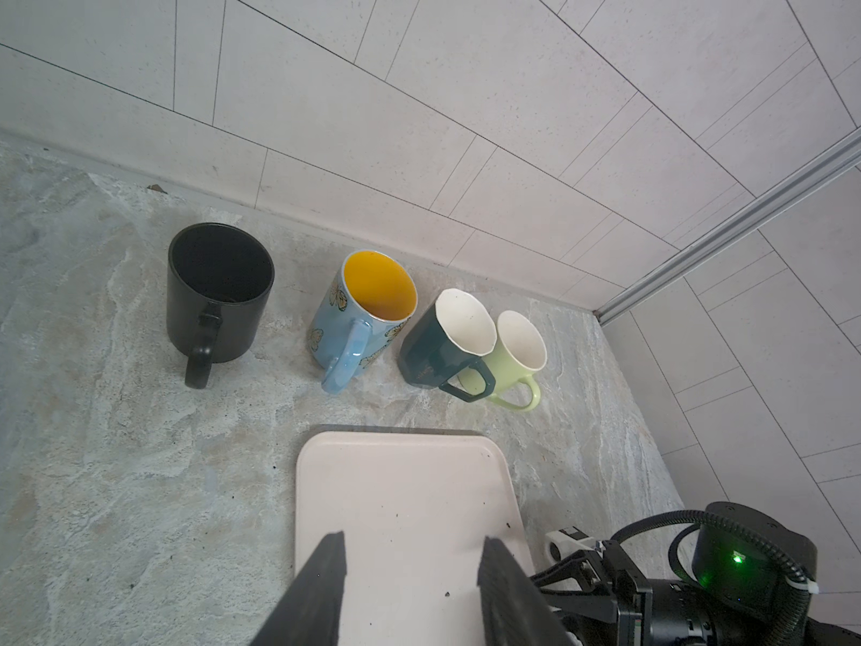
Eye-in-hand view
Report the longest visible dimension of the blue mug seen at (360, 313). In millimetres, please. ~134 millimetres
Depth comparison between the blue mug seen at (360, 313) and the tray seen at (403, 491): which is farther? The tray
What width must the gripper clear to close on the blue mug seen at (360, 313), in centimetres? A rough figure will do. ~8 centimetres
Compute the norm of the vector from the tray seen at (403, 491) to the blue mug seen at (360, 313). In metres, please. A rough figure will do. ~0.19 metres
